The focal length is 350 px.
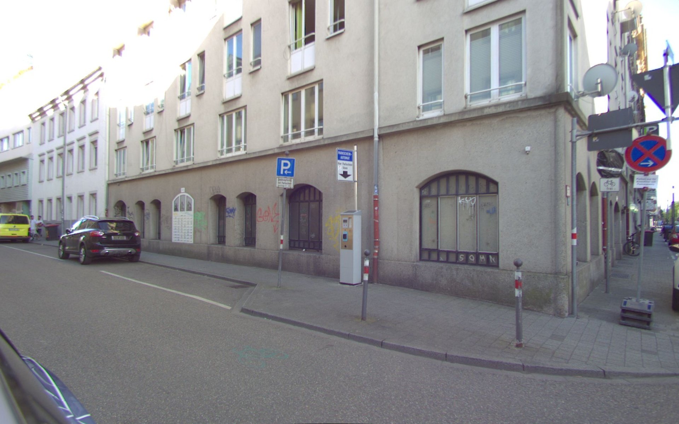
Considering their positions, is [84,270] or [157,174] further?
[157,174]

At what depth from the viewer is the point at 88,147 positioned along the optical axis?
21.7m

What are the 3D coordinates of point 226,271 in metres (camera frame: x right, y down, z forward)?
(-3.22, 1.77, 10.58)

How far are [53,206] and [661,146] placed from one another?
3261 cm

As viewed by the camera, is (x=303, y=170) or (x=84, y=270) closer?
(x=303, y=170)

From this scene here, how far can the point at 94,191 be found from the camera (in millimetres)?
20980

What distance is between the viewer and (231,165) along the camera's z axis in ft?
39.8

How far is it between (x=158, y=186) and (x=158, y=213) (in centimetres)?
152

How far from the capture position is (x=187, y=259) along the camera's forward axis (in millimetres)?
13598

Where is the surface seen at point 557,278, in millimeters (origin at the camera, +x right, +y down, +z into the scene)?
(3743, 1101, 5915)

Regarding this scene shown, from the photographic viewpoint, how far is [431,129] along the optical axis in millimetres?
7443

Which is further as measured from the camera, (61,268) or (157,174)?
(157,174)

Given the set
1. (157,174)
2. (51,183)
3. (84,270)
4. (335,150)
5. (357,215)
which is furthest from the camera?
(51,183)

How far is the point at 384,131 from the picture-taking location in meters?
8.05

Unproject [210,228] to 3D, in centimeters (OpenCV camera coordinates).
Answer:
(-458, 62, 1305)

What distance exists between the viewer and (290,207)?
1082 cm

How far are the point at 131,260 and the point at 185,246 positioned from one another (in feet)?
6.46

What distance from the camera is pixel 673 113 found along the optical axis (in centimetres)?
501

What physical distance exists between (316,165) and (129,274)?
21.0ft

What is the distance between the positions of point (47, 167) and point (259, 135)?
2528cm

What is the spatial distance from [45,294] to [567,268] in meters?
9.87

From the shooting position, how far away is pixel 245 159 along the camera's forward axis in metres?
11.5

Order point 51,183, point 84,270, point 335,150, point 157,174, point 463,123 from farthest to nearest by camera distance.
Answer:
1. point 51,183
2. point 157,174
3. point 84,270
4. point 335,150
5. point 463,123
